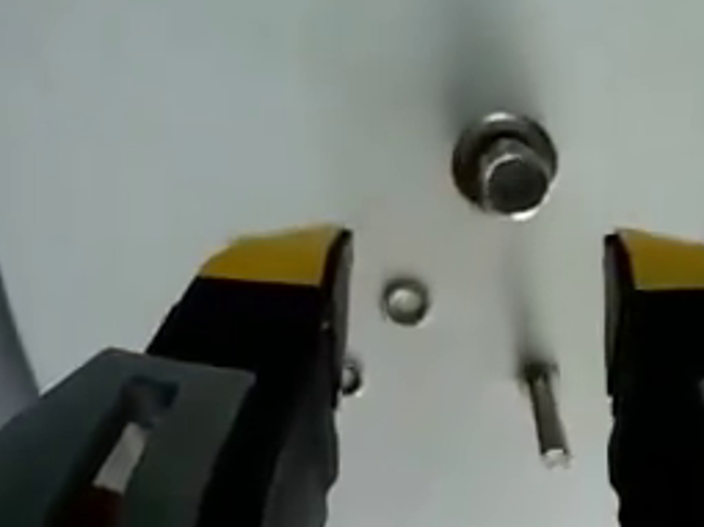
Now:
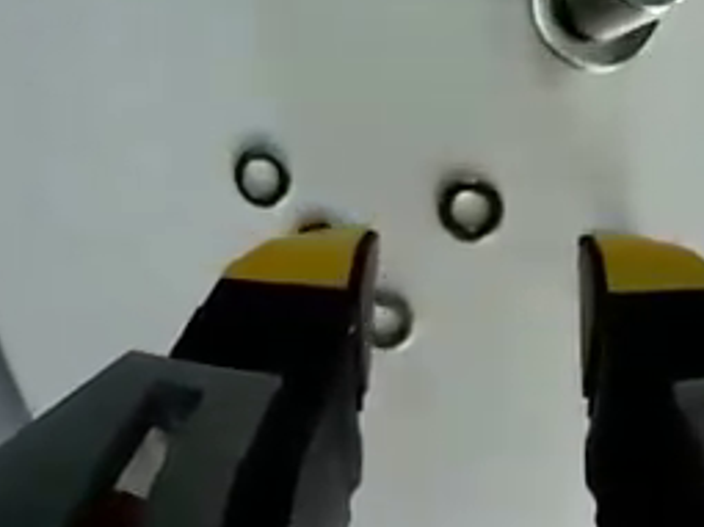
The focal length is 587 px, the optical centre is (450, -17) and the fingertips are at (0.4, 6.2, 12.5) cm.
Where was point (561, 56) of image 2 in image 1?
[474, 204]
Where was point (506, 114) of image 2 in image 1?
[433, 237]
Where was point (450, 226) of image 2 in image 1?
[390, 313]
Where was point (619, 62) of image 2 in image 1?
[521, 212]
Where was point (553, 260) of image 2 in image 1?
[477, 344]
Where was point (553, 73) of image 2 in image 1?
[470, 212]
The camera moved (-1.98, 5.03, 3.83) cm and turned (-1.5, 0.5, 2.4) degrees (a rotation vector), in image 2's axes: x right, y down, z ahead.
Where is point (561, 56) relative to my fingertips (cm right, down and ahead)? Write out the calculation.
In image 1: (474, 204)
Lens distortion: too large to triangulate
Depth ≈ 15.8 cm
Right of the camera = (x - centre x) * depth / focal length = (561 - 450) * 15.8 / 587 = 3.0 cm
Down from the camera = (y - centre y) * depth / focal length = (56 - (-17)) * 15.8 / 587 = 2.0 cm
From the fingertips = (right, down, depth) - fingertips = (3.0, 2.0, 15.8) - (0.4, 6.2, 12.5) = (2.6, -4.2, 3.3) cm
Between the fingers? no
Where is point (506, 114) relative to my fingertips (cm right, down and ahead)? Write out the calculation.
In image 1: (433, 237)
Lens distortion: too large to triangulate
Depth ≈ 17.0 cm
Right of the camera = (x - centre x) * depth / focal length = (506 - 450) * 17.0 / 587 = 1.6 cm
Down from the camera = (y - centre y) * depth / focal length = (114 - (-17)) * 17.0 / 587 = 3.8 cm
From the fingertips = (right, down, depth) - fingertips = (1.6, 3.8, 17.0) - (0.4, 6.2, 12.5) = (1.2, -2.4, 4.5) cm
Between the fingers? no
